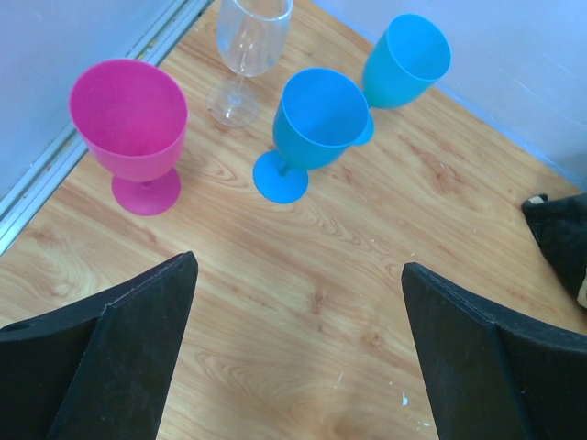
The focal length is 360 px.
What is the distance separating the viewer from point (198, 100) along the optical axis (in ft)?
1.530

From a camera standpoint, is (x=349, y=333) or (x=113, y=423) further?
(x=349, y=333)

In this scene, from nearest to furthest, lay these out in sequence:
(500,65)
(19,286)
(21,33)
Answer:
(21,33), (19,286), (500,65)

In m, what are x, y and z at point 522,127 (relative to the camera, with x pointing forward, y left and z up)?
(0.614, -0.387, 0.165)

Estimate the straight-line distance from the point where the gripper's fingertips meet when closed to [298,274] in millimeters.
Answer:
303

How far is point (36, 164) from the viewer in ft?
1.275

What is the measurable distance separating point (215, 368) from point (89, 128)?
27.0cm

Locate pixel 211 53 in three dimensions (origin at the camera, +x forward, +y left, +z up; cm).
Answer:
(49.0, 12.1, 23.4)

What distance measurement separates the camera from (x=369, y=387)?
0.441 m

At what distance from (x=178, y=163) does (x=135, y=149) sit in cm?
7.7

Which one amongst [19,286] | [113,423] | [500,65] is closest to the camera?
[113,423]

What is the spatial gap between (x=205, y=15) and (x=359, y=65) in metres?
0.241

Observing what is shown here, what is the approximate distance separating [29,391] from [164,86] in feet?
0.902

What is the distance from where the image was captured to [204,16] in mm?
501

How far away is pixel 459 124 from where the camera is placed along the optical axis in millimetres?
604

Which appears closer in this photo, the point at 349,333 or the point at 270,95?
the point at 349,333

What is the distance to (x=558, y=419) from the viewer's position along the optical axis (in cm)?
6.2

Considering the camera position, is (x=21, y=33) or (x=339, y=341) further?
(x=339, y=341)

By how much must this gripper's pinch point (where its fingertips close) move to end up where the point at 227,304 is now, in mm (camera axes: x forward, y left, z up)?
(264, 82, -76)

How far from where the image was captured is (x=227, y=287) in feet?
1.372

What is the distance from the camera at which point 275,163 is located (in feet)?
1.558

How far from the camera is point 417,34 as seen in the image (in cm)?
40.7

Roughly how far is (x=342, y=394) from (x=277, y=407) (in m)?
0.081

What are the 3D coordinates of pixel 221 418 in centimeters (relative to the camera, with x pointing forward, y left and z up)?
(38.2, 8.3, -21.0)

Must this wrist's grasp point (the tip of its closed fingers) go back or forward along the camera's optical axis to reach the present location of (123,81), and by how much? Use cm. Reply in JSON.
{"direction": "forward", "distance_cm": 13.7}

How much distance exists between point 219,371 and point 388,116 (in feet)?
1.424

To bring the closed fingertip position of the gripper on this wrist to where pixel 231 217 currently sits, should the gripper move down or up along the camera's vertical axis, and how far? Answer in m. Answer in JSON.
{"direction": "up", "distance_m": 0.025}
